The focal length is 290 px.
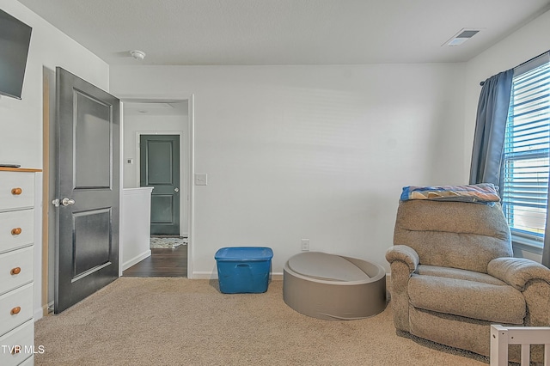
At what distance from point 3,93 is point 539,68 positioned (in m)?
3.90

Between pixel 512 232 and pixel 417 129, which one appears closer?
pixel 512 232

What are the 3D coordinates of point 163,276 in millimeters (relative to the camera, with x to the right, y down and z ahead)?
(-1298, 1087, 3344)

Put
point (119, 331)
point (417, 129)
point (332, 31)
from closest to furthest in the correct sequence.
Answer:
point (119, 331) < point (332, 31) < point (417, 129)

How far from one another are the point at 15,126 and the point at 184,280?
206cm

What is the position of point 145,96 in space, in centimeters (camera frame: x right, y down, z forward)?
(-146, -98, 324)

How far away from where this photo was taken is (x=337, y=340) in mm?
1982

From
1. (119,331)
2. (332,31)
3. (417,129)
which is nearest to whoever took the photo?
(119,331)

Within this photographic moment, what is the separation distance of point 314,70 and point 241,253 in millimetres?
2151

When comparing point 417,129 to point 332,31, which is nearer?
point 332,31

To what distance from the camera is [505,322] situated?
1691 mm

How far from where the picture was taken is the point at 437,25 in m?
2.37

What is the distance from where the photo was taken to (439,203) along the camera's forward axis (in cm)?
250

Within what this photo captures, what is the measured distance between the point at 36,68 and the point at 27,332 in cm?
191

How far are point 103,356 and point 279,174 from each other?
2175mm

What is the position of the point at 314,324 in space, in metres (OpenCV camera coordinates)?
(0.30, 1.09, 2.21)

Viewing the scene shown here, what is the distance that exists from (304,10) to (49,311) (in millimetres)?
3169

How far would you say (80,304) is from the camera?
8.28 feet

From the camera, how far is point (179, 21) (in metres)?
2.32

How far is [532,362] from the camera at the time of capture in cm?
167

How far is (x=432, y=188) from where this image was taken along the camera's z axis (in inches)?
99.9

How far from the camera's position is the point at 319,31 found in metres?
2.48

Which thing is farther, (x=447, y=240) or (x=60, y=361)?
(x=447, y=240)
